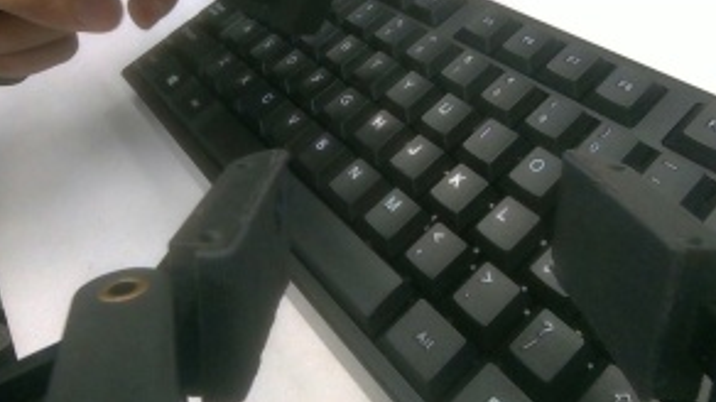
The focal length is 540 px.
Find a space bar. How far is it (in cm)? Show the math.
Position in the image: (366, 285)
Opposite edges: (317, 275), (357, 236)
Span in pixels = sqrt((357 - 317)^2 + (275 - 236)^2) = 56 px
Real span: about 1.7 cm
Distance from the camera = focal length * real span / span in pixels = 540 * 1.7 / 56 = 16.4 cm
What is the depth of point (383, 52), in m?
0.21
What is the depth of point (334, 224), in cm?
16.7
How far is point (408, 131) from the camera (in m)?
0.18
